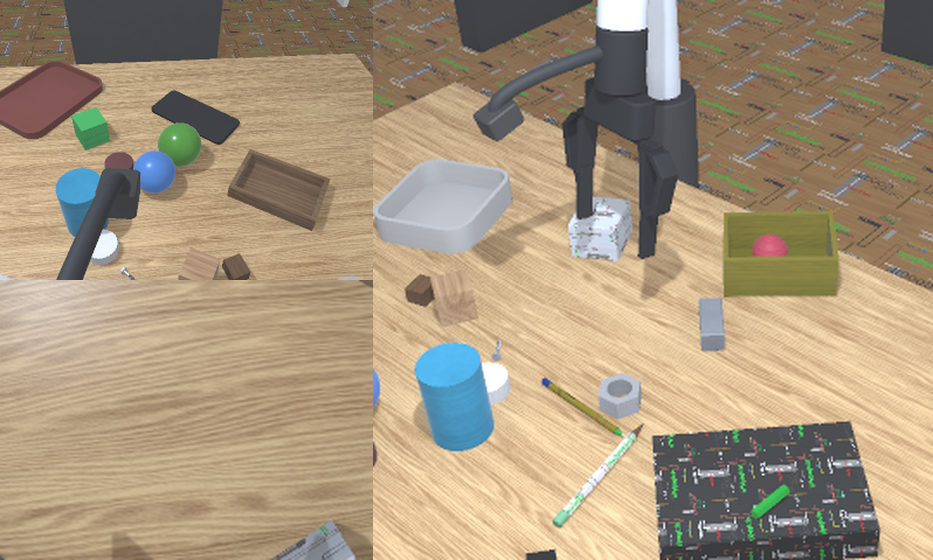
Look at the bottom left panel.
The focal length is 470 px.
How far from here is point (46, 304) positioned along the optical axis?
0.234 meters

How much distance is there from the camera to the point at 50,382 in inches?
9.50

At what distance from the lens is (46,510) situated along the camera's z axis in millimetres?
255

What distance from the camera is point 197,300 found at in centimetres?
23.1

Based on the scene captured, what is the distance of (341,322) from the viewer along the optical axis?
230 millimetres

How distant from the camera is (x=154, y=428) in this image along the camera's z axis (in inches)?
9.59

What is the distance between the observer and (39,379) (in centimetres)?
24.1

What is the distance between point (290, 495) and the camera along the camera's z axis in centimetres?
24.7
